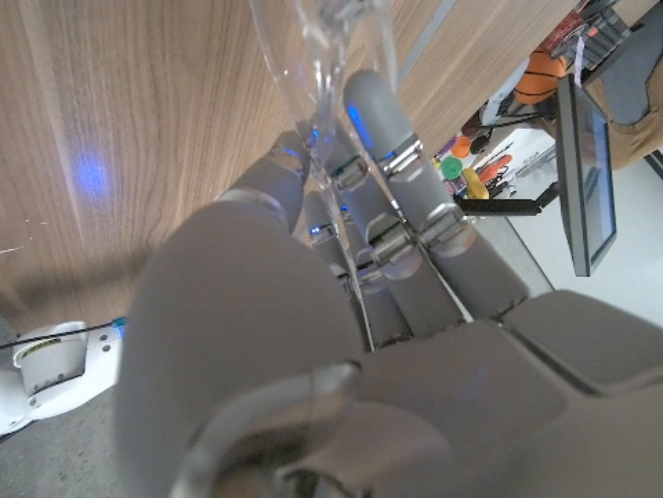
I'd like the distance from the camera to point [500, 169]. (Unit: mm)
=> 1702
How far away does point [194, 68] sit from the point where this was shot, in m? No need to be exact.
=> 0.27
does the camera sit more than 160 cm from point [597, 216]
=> no
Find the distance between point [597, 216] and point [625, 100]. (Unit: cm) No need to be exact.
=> 88
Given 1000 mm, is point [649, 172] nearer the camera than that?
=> no
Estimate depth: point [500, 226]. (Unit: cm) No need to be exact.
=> 217
